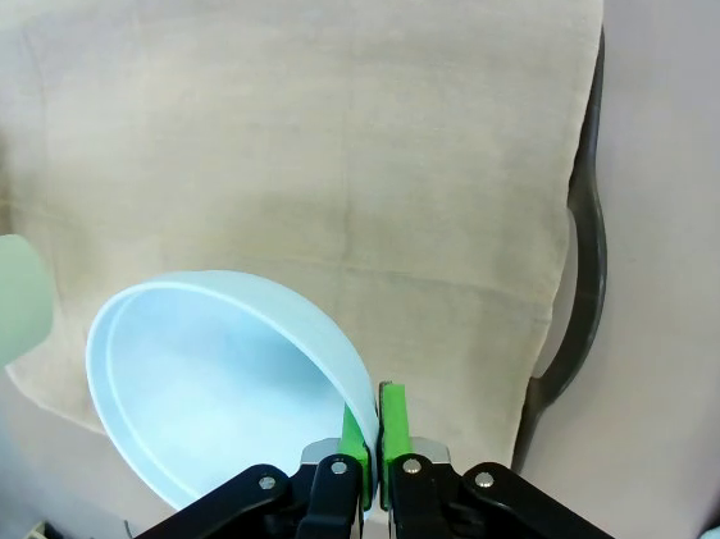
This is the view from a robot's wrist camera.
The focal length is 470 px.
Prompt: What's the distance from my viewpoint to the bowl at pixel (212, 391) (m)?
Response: That's 0.179 m.

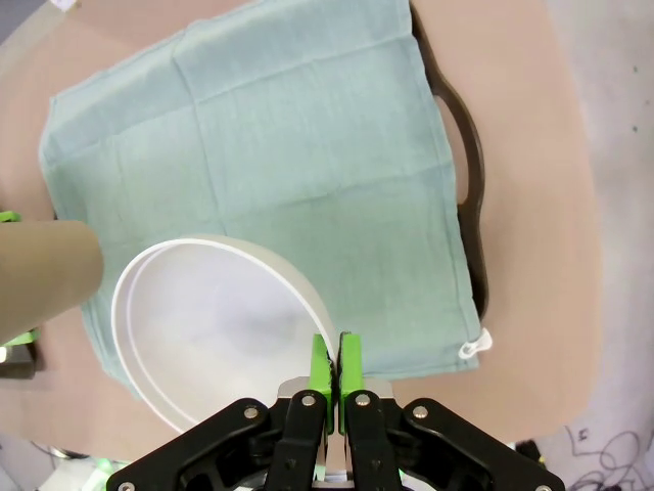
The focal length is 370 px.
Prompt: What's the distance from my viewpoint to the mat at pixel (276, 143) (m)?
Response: That's 0.292 m.

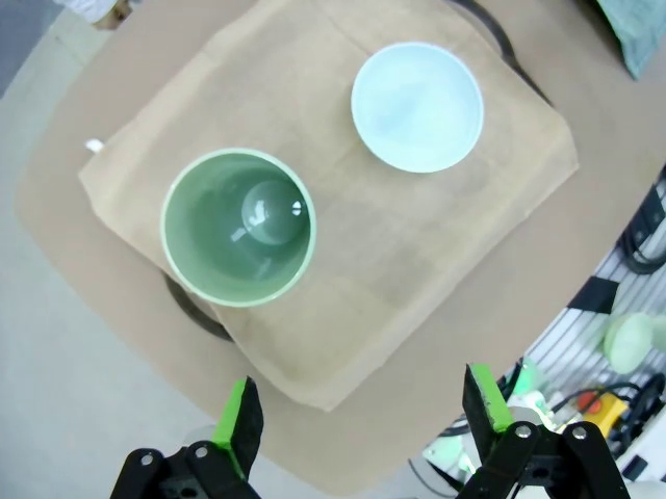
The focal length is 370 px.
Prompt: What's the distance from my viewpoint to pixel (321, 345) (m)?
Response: That's 0.371 m.

